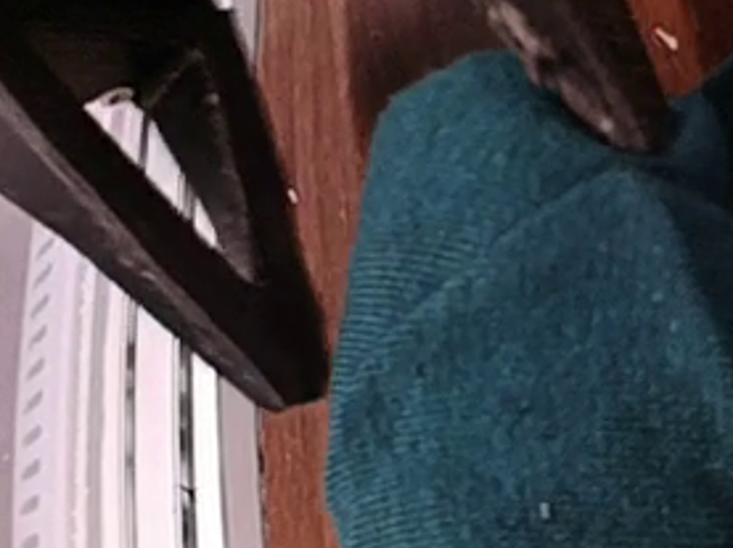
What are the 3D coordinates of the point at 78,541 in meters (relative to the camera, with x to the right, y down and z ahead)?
(-0.079, 0.072, 0.229)

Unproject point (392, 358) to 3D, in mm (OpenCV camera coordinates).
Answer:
(2, 8, 81)

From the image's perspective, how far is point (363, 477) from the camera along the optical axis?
7.9 centimetres

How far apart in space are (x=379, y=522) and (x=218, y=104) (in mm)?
80

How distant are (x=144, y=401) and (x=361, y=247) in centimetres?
14.0

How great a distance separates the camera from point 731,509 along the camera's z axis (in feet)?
0.22

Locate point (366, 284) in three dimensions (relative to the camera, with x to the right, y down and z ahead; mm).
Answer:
(0, 1, 88)

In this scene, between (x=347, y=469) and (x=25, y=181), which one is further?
(x=25, y=181)

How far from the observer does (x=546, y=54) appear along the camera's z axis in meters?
0.08

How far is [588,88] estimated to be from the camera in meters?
0.08

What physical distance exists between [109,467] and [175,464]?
0.04 metres

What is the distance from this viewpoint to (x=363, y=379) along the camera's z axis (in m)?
0.08

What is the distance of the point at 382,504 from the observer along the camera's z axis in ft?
0.25

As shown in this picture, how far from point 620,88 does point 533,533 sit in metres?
0.04

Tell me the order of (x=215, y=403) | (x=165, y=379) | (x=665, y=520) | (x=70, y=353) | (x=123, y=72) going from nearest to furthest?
(x=665, y=520)
(x=123, y=72)
(x=215, y=403)
(x=165, y=379)
(x=70, y=353)

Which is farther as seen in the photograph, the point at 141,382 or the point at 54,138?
the point at 141,382

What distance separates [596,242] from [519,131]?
15mm

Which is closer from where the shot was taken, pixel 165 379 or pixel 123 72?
pixel 123 72

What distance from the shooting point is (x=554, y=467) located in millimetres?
70

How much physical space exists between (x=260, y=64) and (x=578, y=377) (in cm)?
15.7

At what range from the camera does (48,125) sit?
0.10m

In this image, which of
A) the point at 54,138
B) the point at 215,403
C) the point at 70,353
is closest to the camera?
the point at 54,138

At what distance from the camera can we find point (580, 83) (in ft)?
0.27
